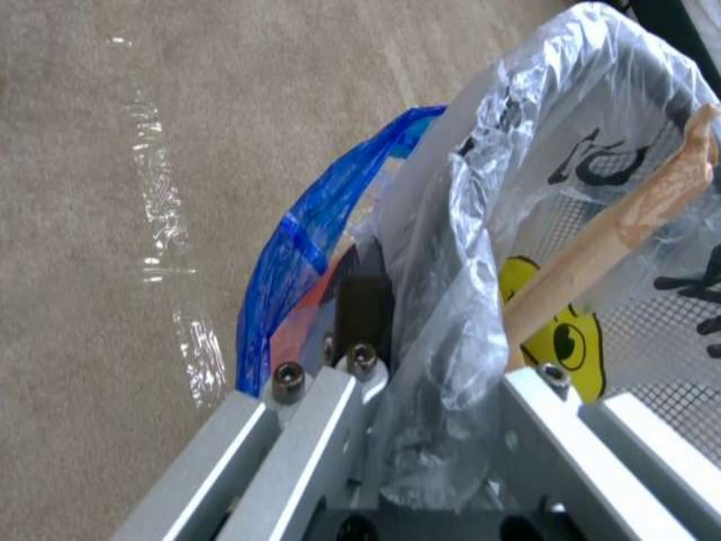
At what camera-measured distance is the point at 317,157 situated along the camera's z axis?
0.613 m

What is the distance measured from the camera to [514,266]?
0.744 feet

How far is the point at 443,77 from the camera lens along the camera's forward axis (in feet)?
3.030

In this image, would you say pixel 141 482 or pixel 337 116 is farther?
pixel 337 116

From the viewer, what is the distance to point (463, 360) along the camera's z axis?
0.102 m

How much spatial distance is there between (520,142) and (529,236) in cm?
8.7

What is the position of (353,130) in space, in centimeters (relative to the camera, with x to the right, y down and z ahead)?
(-1.3, -19.4, 68.2)

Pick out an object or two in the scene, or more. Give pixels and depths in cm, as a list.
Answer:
- bag-lined bin (315, 240): 18.1 cm

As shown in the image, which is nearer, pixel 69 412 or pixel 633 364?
pixel 633 364

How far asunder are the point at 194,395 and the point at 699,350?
0.438m

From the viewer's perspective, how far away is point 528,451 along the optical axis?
3.35 inches

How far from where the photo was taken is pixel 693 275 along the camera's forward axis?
0.195 metres

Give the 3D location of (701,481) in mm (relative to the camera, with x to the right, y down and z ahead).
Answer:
(63, 30, 68)

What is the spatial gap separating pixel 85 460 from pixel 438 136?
395 mm

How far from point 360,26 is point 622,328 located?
0.723 m

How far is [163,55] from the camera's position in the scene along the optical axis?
0.510 m

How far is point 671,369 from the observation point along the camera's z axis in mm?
212

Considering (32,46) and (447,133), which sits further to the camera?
(32,46)
